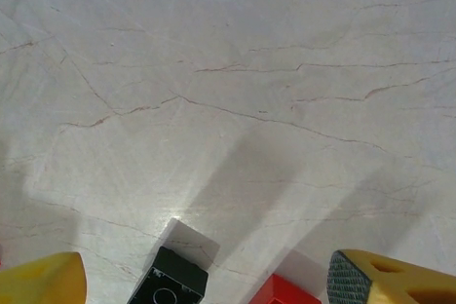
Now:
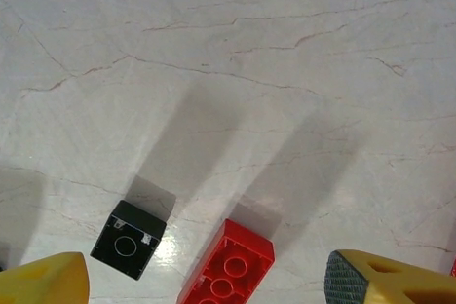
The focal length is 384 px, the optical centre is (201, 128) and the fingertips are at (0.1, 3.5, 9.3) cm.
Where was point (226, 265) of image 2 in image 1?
out of view
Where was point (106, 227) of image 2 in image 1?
[146, 278]
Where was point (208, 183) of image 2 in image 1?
[255, 234]
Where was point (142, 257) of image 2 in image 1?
out of view
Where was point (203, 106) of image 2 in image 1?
[256, 155]
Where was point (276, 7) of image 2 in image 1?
[347, 54]
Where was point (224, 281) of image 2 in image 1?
out of view
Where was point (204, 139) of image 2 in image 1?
[255, 189]
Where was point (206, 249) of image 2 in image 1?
[248, 302]
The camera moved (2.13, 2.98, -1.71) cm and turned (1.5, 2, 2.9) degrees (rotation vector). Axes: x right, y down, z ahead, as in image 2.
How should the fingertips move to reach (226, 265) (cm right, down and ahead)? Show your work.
Same point in image 1: out of view, so can't triangulate
Depth ≈ 21.5 cm
Right of the camera ≈ 1.5 cm
Down from the camera ≈ 7.8 cm
Offset = (right, down, depth) - fingertips = (1.5, 7.8, 21.5) - (0.1, 3.5, 9.3) = (1.4, 4.3, 12.2) cm
Between the fingers? no
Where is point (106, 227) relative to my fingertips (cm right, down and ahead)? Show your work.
Same point in image 1: (146, 278)
Lens distortion: small
Without the rotation = (146, 278) rotated by (-1.5, -2, -2.9) degrees = (140, 294)
Disparity in y = 294 - 227 = 67 px
Pixels from centre = 294 - 128 = 166 px
Depth = (focal length * move down - pixels from centre * move ahead) / disparity = (384 * 2.98 - 166 * (-1.71)) / 67 = (1144.32 - (-283.86)) / 67 = 1428.18 / 67 = 21.3 cm
Right of the camera = (x - centre x) * depth / focal length = (106 - 201) * 21.3 / 384 = -5.3 cm
Down from the camera = (y - centre y) * depth / focal length = (227 - 128) * 21.3 / 384 = 5.5 cm
Offset = (right, down, depth) - fingertips = (-5.3, 5.5, 21.3) - (0.1, 3.5, 9.3) = (-5.4, 2.0, 12.0) cm
Between the fingers? no
